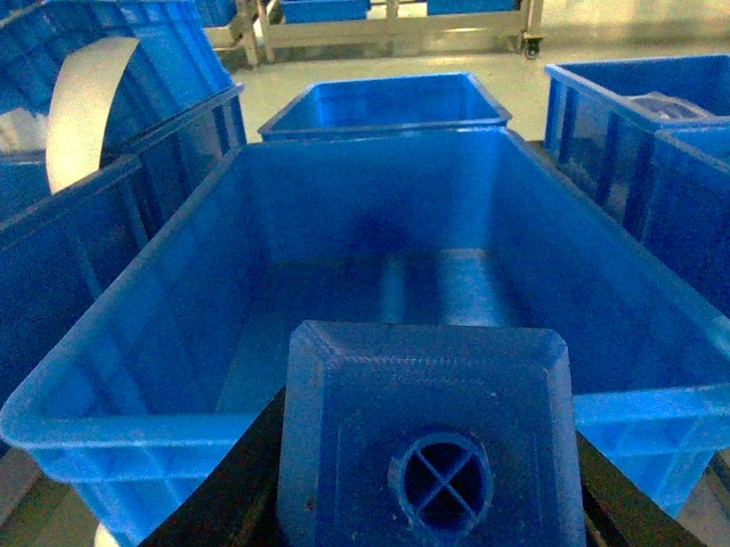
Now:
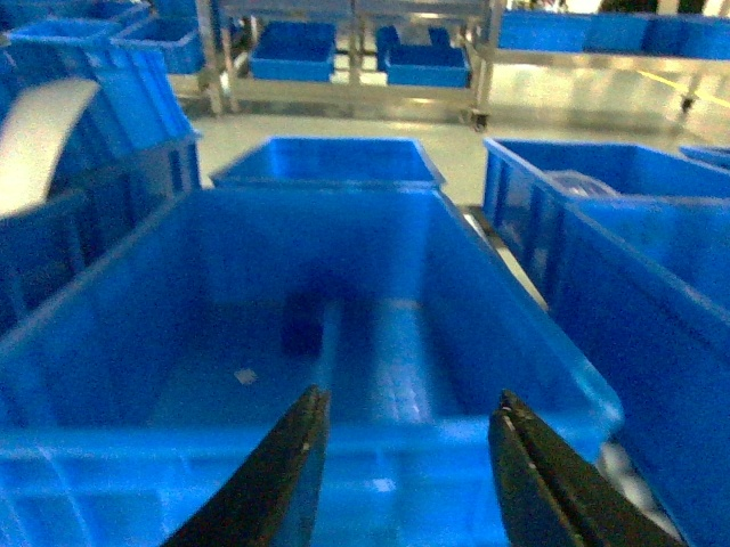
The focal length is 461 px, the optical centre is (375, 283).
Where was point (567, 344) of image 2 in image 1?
[693, 298]
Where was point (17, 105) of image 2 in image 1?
[62, 70]
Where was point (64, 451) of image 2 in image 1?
[158, 441]
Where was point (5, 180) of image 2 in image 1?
[60, 151]
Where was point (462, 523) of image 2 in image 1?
hidden
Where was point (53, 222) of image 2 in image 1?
[110, 191]
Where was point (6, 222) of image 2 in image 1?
[67, 195]
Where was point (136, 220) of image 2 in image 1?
[188, 183]
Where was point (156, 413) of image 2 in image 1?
[230, 378]
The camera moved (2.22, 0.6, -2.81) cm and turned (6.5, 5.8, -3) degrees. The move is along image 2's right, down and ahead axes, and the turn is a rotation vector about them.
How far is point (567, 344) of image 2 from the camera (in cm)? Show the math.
In image 1: (693, 298)
Lens distortion: small
Corrected for the turn = (693, 298) rotated by (-6.5, -5.8, 3) degrees = (629, 363)
Shift in x = 629 − 567 = 62 px
Pixels from centre = 629 − 375 = 254 px
Depth = (focal length × move right − pixels from centre × move ahead) / shift = (461 × 2.22 − 254 × (-2.81)) / 62 = (1023.42 − (-713.74)) / 62 = 1737.16 / 62 = 28.0 cm
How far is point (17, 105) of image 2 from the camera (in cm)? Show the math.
In image 1: (62, 70)
Lens distortion: small
Corrected for the turn = (62, 70) rotated by (-6.5, -5.8, 3) degrees = (17, 100)
Shift in y = 100 − 105 = -5 px, too small to triangulate
Estimated depth ≈ 53.4 cm
